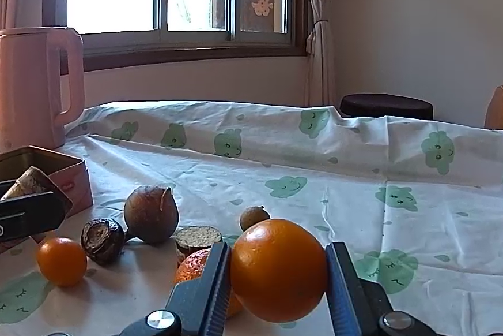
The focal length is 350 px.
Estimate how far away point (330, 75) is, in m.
2.485
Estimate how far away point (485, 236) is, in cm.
28.3
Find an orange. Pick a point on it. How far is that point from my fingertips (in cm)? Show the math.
Where the fingertips would meet: at (277, 258), depth ≈ 12.9 cm
Orange: at (278, 269), depth ≈ 10.3 cm
Forward = object depth − fingertip depth = 10.3 − 12.9 = -2.6 cm
Right of the fingertips ≈ 0.0 cm
Down from the fingertips ≈ -0.4 cm
Total distance = √(forward² + right² + down²) = √((-2.6)² + 0.0² + (-0.4)²) = 2.6 cm
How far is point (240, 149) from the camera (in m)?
0.492
